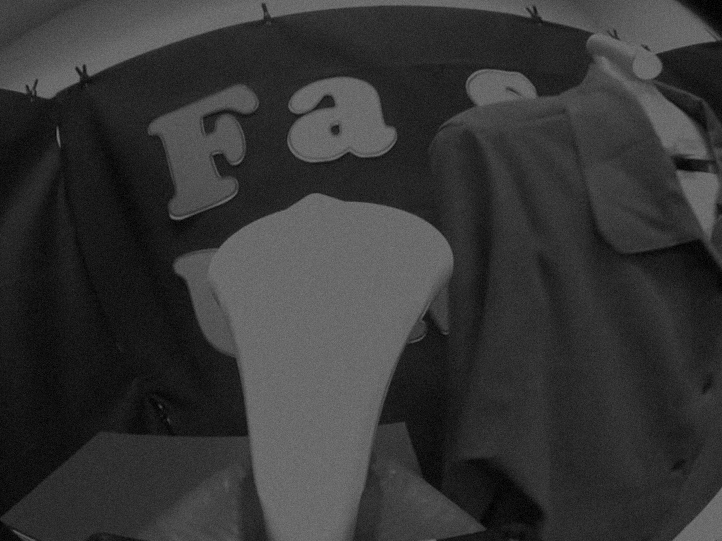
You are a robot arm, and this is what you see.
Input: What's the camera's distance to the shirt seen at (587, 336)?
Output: It's about 7.4 in away.
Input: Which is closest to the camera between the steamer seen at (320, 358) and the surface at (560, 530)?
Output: Should be the steamer seen at (320, 358).
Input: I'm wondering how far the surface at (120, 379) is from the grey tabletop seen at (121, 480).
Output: Estimated: 23.5 in.
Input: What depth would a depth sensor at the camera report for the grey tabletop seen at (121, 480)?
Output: I'd estimate 13.0 in.
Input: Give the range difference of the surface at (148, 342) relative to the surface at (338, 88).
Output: That's about 4.6 in.
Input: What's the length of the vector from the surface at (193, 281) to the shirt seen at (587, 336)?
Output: About 33.4 in.
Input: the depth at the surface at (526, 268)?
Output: 7.7 in.
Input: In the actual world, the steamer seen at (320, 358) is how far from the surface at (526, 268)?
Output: Close to 5.7 in.
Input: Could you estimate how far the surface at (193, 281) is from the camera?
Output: Approximately 32.7 in.
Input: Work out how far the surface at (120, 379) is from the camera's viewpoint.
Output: The depth is 31.9 in.
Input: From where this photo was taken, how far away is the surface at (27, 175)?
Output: The surface at (27, 175) sits about 24.8 in away.
